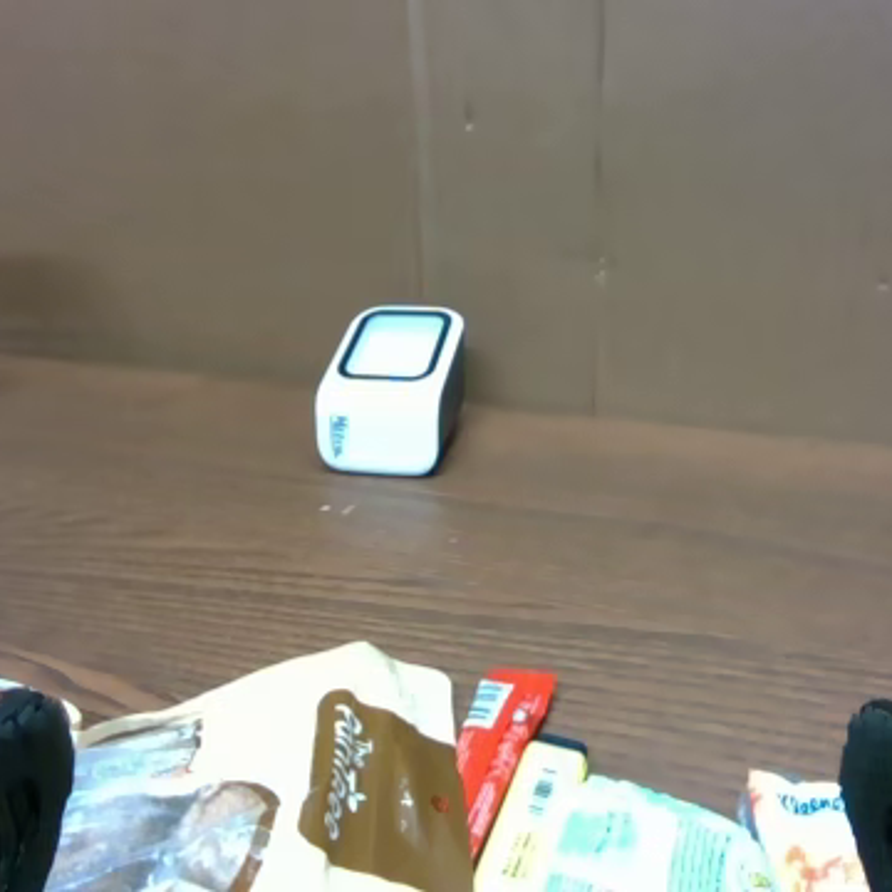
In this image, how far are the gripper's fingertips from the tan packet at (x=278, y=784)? approximately 20.2 cm
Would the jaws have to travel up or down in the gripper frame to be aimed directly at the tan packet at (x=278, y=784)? down
